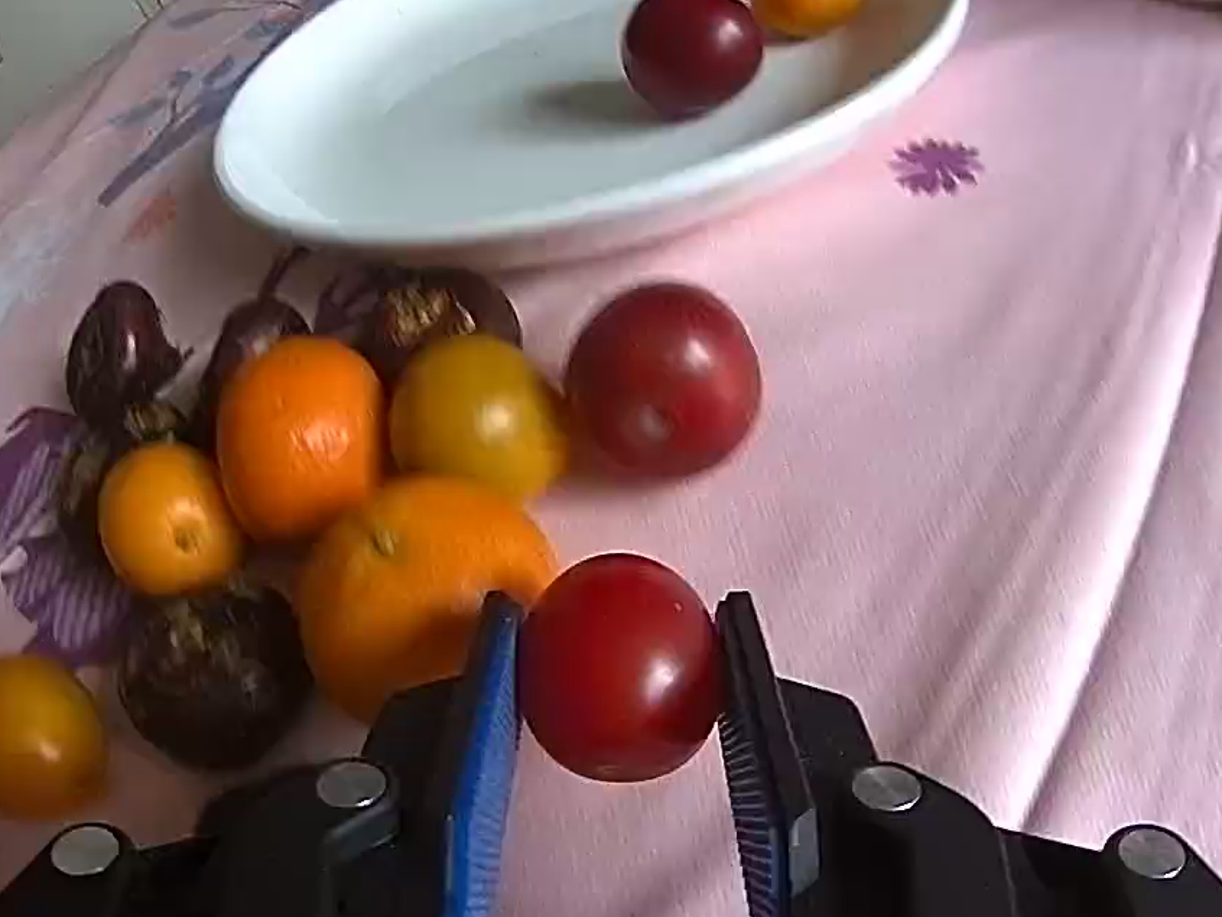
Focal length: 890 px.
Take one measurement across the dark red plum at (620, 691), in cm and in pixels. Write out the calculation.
True size ~ 3.1 cm
Edge pixels: (611, 553), (627, 784)
Size in pixels = sqrt((627 - 611)**2 + (784 - 553)**2) = 232 px
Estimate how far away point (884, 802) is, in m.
0.073
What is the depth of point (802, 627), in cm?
15.2
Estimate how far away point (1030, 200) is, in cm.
21.0
